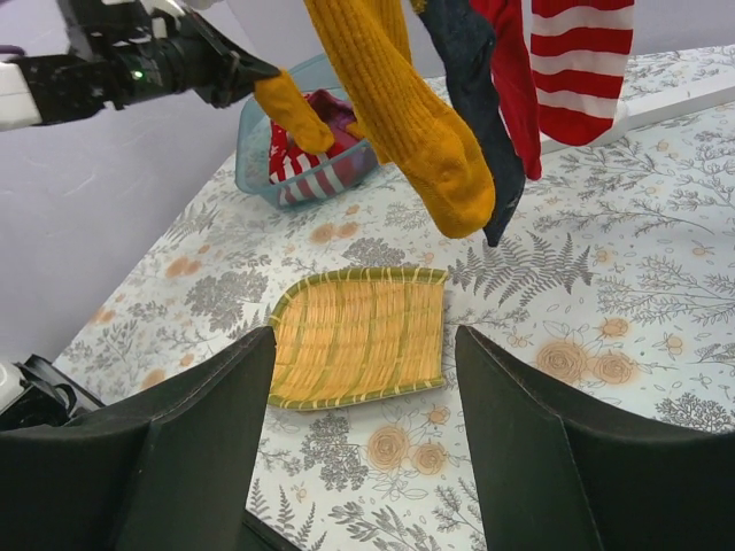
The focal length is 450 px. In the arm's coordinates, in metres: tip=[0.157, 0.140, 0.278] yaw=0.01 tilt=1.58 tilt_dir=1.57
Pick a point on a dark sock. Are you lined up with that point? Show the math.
Dark sock: pixel (463, 37)
Spot straight below the gripper: (513, 520)
Offset right in the picture ≈ 0.059 m, ignoring height (the point only appears left of the landing spot because of the viewpoint)
Offset up in the picture ≈ 0.157 m
Picture right, in the arm's axes = (cos(yaw), sin(yaw)) = (cos(0.01), sin(0.01)) = (1.000, 0.010)
Picture up, in the arm's axes = (-sin(yaw), cos(yaw)) = (-0.010, 1.000)
Move = offset right * picture right + offset up * picture up = 0.059 * (1.000, 0.010) + 0.157 * (-0.010, 1.000) = (0.057, 0.158) m
New position = tip + move = (0.157, 0.140) + (0.057, 0.158) = (0.214, 0.298) m
Distance to move = sqrt(0.057^2 + 0.158^2) = 0.168 m
Lined up (within 0.02 m)? 0.168 >= 0.02, so no
